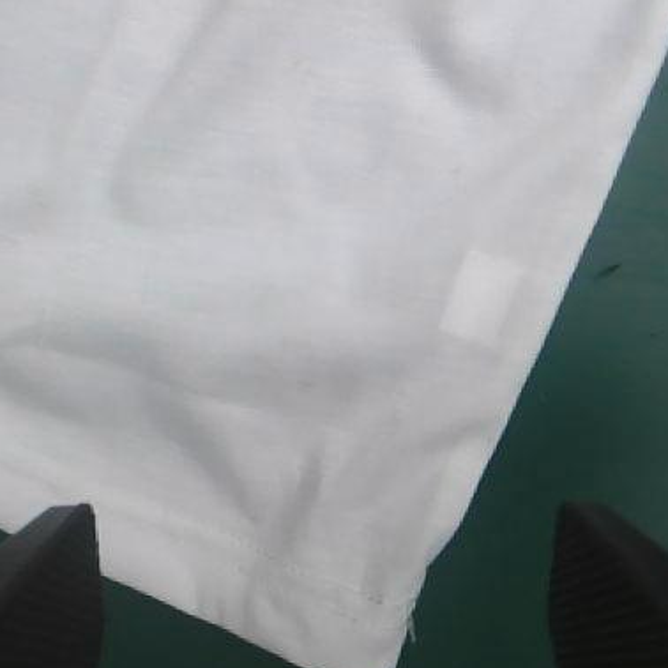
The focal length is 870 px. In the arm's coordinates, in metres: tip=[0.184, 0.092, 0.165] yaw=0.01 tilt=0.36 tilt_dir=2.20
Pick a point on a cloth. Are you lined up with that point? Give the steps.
Cloth: pixel (195, 246)
Going straight down, the gripper lands at: (391, 448)
Gap right in the image ≈ -0.048 m
Gap up in the image ≈ 0.047 m
Image right, in the arm's axes = (cos(yaw), sin(yaw)) = (cos(0.01), sin(0.01)) = (1.000, 0.010)
Image up, in the arm's axes = (-sin(yaw), cos(yaw)) = (-0.010, 1.000)
Move = gap right · image right + gap up · image up = -0.048 · (1.000, 0.010) + 0.047 · (-0.010, 1.000) = (-0.048, 0.047) m
New position = tip + move = (0.184, 0.092) + (-0.048, 0.047) = (0.136, 0.139) m
Distance to move = √((-0.048)² + 0.047²) = 0.067 m
Lined up (within 0.02 m)? 0.067 ≥ 0.02, so no
